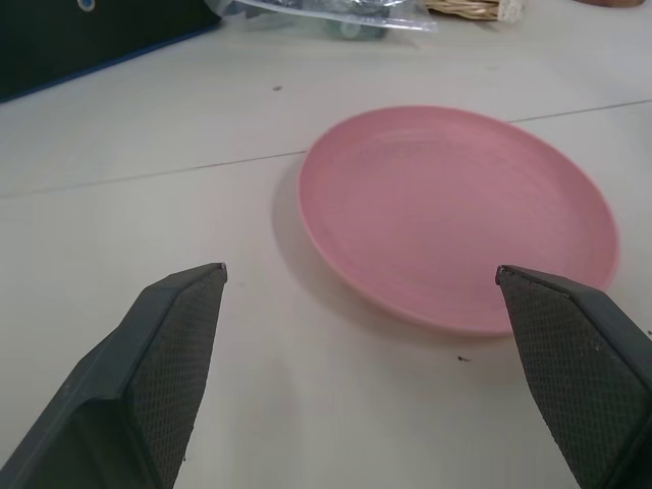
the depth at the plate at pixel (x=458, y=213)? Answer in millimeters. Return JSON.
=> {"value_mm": 277}
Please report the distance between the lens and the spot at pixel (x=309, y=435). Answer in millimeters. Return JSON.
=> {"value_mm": 183}
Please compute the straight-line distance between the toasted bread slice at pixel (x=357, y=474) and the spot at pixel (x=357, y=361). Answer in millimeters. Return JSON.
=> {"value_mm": null}
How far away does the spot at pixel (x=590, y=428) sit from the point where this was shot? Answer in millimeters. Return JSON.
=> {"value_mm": 68}
